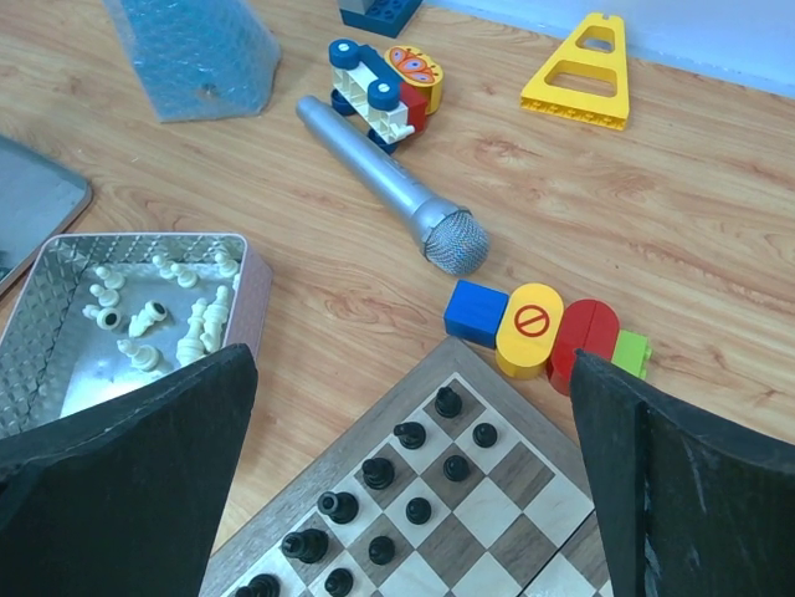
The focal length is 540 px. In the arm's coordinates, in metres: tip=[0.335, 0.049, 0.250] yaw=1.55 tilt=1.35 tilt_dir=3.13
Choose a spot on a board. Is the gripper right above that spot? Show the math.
Board: pixel (508, 541)
Going straight down, the gripper lands at: (447, 476)
Offset right in the picture ≈ 0.036 m
Offset up in the picture ≈ -0.037 m
Picture right, in the arm's axes = (cos(yaw), sin(yaw)) = (cos(1.55), sin(1.55)) = (0.021, 1.000)
Picture up, in the arm's axes = (-sin(yaw), cos(yaw)) = (-1.000, 0.021)
Move = offset right × picture right + offset up × picture up = 0.036 × (0.021, 1.000) + (-0.037) × (-1.000, 0.021) = (0.038, 0.035) m
Target = tip + move = (0.335, 0.049) + (0.038, 0.035) = (0.373, 0.084) m
Distance to move = √(0.038² + 0.035²) = 0.052 m
Lined up (within 0.02 m)? 0.052 ≥ 0.02, so no
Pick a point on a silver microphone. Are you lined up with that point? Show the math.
Silver microphone: pixel (450, 235)
Going straight down, the gripper lands at: (447, 476)
Offset right in the picture ≈ 0.006 m
Offset up in the picture ≈ 0.164 m
Picture right, in the arm's axes = (cos(yaw), sin(yaw)) = (cos(1.55), sin(1.55)) = (0.021, 1.000)
Picture up, in the arm's axes = (-sin(yaw), cos(yaw)) = (-1.000, 0.021)
Move = offset right × picture right + offset up × picture up = 0.006 × (0.021, 1.000) + 0.164 × (-1.000, 0.021) = (-0.164, 0.009) m
Target = tip + move = (0.335, 0.049) + (-0.164, 0.009) = (0.171, 0.058) m
Distance to move = √((-0.164)² + 0.009²) = 0.164 m
Lined up (within 0.02 m)? 0.164 ≥ 0.02, so no
